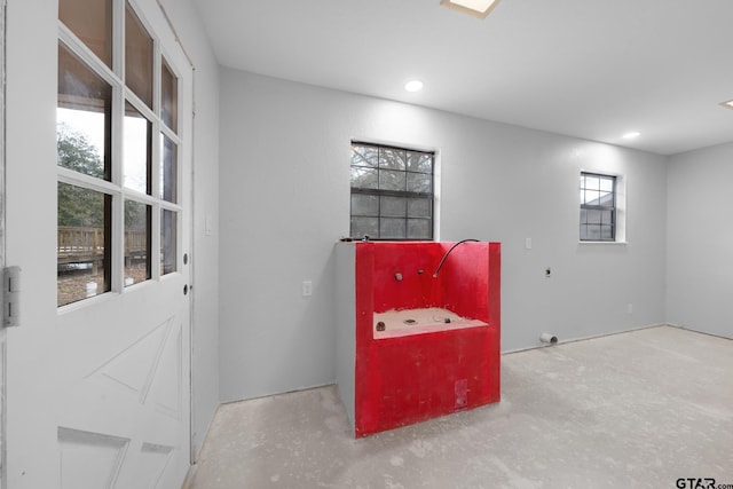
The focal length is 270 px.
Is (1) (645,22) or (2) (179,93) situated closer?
(2) (179,93)

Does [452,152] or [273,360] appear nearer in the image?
[273,360]

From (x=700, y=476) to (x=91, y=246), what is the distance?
110 inches

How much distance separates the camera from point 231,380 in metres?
2.01

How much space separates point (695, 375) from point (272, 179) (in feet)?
13.2

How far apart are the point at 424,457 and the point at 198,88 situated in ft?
7.95

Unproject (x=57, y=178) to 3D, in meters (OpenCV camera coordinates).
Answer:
(-0.69, -0.15, 0.60)

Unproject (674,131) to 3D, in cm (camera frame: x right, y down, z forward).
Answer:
(341, -126, 301)

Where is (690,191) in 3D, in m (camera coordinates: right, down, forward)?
(4.33, -0.70, 3.63)

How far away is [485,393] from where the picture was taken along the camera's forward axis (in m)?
1.98

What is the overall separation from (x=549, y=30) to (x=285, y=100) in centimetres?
180

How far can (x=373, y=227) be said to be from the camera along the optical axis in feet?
8.20

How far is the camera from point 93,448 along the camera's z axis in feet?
2.35

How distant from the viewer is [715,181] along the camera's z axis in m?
3.43

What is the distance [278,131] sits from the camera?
2.10 metres

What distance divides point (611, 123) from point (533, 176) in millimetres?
906

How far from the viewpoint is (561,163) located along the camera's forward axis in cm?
312

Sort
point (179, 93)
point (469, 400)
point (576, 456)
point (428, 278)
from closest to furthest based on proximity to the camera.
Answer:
point (179, 93) → point (576, 456) → point (469, 400) → point (428, 278)

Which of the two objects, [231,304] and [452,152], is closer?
[231,304]

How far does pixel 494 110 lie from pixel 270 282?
257 cm

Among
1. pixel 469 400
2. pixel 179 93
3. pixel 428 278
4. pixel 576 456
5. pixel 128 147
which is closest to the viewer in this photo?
pixel 128 147

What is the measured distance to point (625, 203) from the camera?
3.53 m

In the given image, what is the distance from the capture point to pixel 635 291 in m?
3.61
